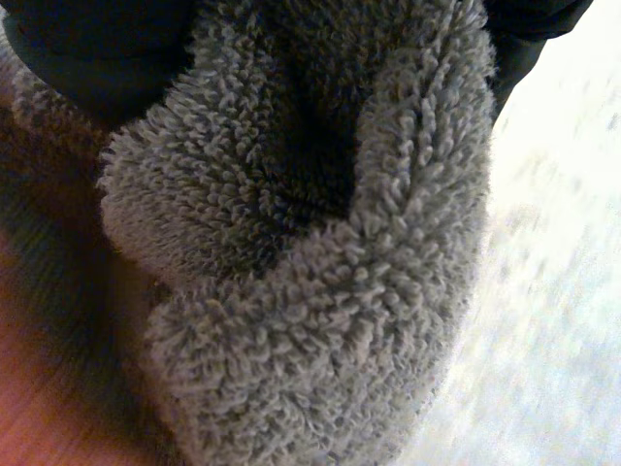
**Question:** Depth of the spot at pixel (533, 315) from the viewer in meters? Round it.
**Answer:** 0.49 m

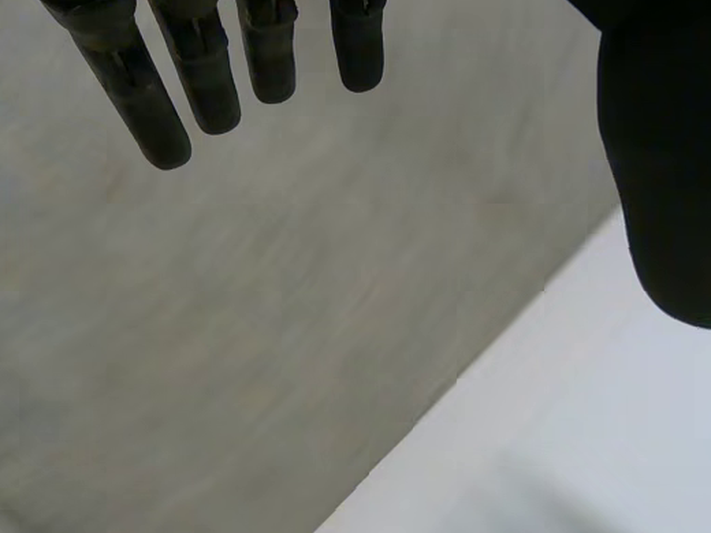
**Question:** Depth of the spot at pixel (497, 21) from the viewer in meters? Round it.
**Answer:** 0.61 m

